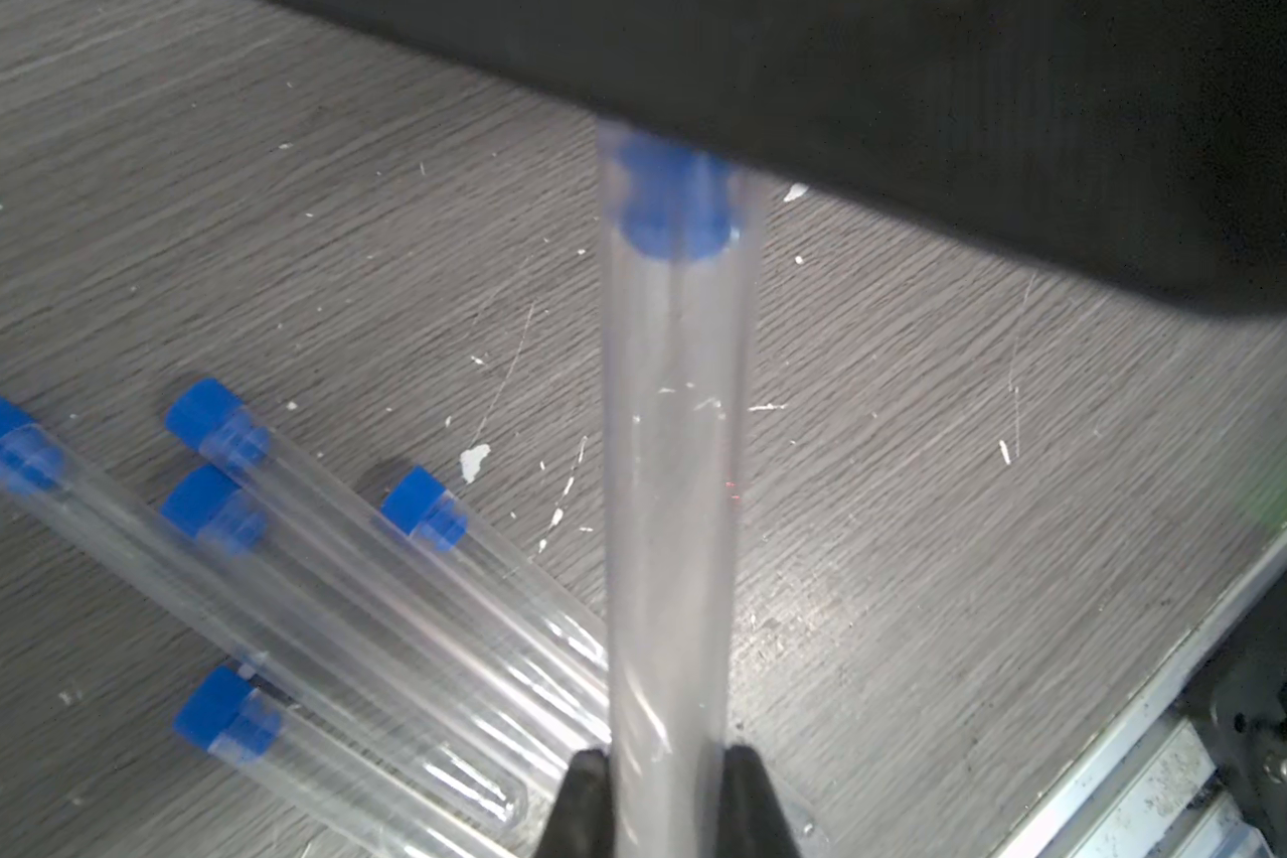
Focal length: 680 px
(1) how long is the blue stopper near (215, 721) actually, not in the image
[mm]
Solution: About 22 mm.
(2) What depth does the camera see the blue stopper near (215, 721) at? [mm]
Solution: About 166 mm.
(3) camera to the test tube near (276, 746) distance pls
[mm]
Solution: About 171 mm.
